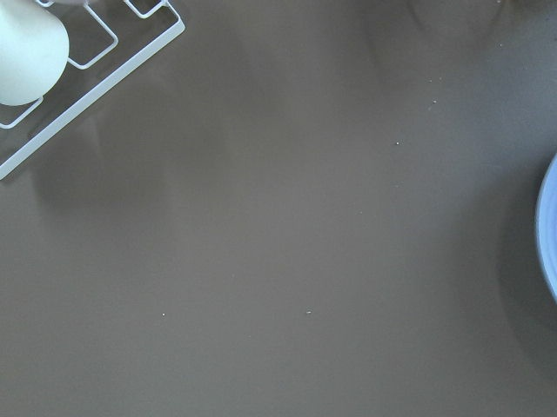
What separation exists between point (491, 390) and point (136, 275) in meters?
0.308

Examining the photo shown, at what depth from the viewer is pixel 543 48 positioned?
0.348m

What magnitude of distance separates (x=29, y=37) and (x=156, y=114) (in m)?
0.123

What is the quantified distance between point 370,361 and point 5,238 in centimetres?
34.1

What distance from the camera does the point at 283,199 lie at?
0.352 metres

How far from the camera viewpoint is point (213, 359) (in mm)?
341

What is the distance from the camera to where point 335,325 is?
33.6 centimetres

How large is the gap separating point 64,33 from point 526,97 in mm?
370

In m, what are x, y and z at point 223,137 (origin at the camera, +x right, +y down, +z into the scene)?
(-0.050, -0.066, 0.363)

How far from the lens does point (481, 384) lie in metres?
0.322

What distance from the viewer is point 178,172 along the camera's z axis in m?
0.362

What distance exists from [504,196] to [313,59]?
202mm

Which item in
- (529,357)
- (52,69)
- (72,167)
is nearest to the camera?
(52,69)

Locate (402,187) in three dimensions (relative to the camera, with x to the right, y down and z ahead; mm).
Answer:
(105, -20, 344)

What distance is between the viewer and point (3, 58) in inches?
10.04

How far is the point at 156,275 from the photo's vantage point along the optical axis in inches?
13.91

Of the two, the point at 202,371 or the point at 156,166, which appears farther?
the point at 156,166

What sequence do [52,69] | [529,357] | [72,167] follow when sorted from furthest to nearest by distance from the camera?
1. [72,167]
2. [529,357]
3. [52,69]

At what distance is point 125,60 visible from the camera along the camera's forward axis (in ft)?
1.238

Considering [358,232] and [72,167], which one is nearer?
[358,232]

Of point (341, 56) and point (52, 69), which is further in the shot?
point (341, 56)

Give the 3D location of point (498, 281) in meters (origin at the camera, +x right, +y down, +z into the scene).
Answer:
(0.179, 0.057, 0.330)

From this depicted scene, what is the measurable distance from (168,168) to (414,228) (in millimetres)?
221
